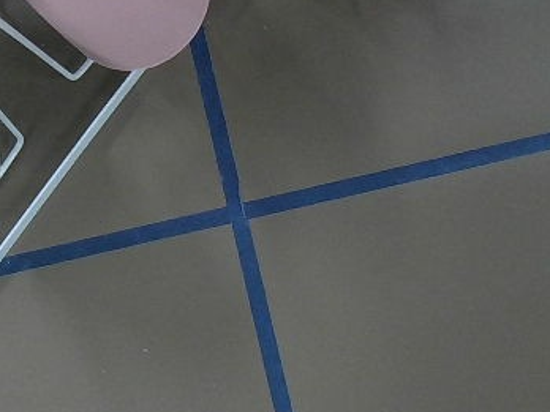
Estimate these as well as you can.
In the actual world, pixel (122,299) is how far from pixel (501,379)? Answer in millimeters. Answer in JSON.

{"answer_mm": 216}

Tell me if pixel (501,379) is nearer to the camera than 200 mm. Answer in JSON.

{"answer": false}

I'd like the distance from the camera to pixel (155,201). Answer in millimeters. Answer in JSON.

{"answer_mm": 412}

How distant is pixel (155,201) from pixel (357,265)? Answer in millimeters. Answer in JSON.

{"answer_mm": 120}

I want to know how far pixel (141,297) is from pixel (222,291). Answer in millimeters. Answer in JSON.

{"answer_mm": 45}

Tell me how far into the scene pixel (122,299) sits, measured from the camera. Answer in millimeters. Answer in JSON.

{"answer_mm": 405}

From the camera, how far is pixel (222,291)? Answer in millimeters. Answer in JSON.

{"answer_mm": 409}

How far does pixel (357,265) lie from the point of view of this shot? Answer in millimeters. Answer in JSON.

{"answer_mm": 415}

